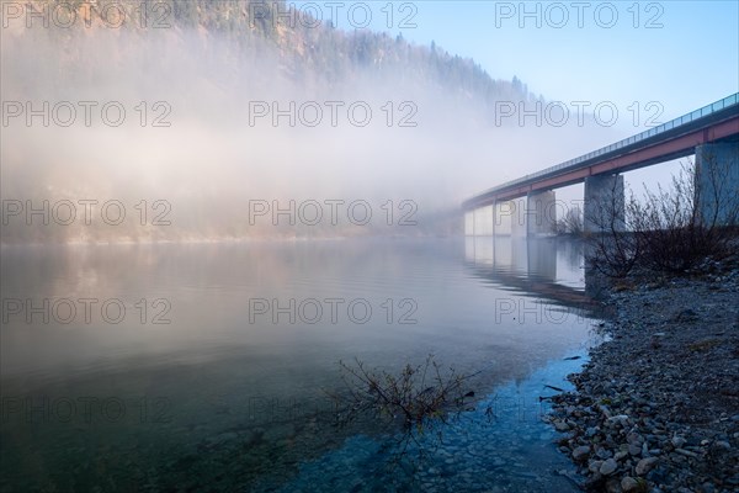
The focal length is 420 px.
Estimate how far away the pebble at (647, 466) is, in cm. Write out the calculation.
Opposite edges: (654, 457), (637, 474)
Real size ≈ 27.7 cm
Apparent size = √((654 − 637)² + (474 − 457)²) = 24 px
Distance from the camera = focal length × real size / apparent size = 420 × 27.7 / 24 = 484.8 cm
